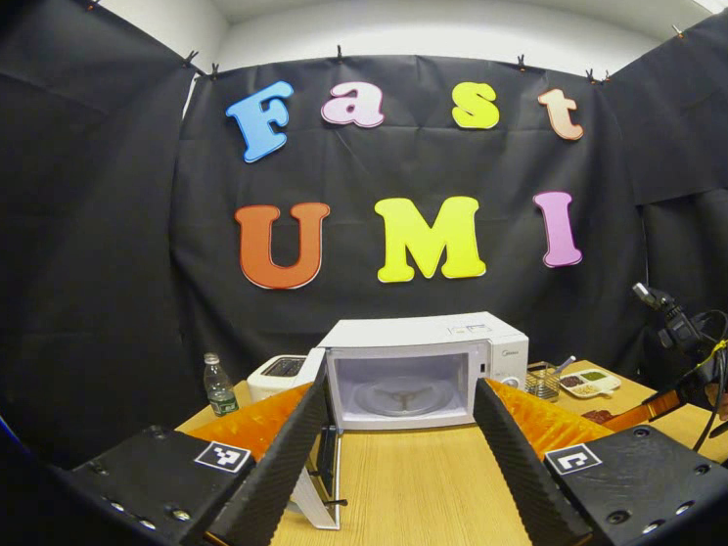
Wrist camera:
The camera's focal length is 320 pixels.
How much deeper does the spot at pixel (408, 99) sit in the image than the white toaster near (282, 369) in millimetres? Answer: Around 325 mm, I think.
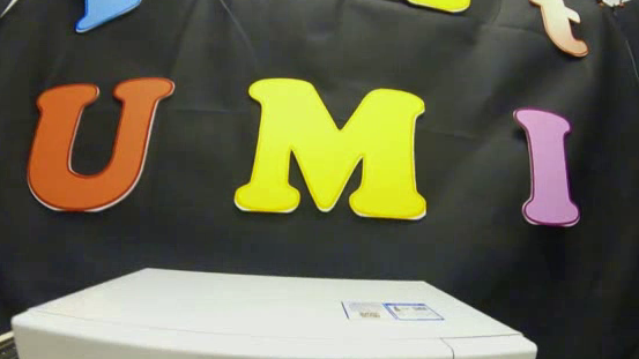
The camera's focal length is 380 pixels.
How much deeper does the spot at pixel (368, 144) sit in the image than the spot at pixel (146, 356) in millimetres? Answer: Around 495 mm, I think.
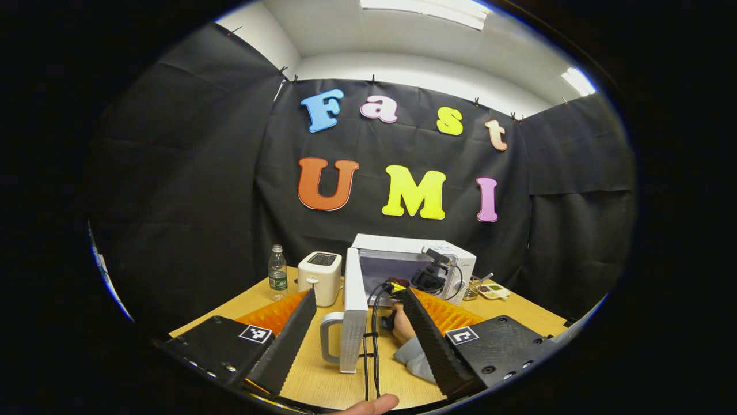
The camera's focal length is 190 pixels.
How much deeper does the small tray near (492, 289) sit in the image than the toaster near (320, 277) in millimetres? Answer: Around 136 mm, I think.
